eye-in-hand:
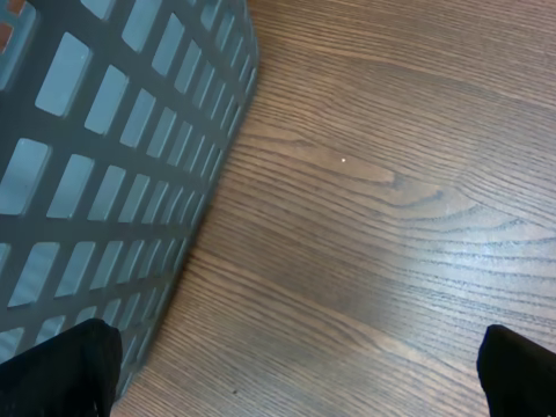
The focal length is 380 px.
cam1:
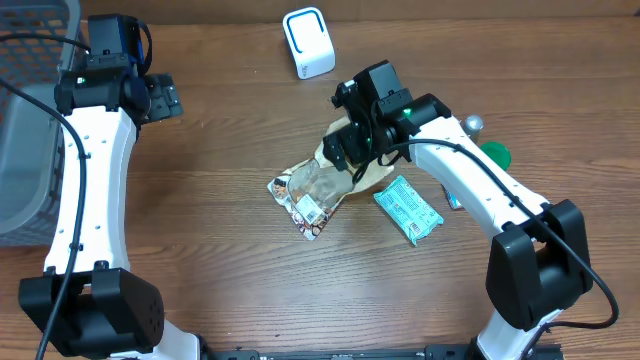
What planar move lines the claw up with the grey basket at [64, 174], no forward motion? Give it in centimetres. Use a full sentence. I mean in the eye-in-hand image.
The planar move that aligns the end effector with the grey basket at [64, 174] is 8.7 centimeters to the left and 2.2 centimeters up.
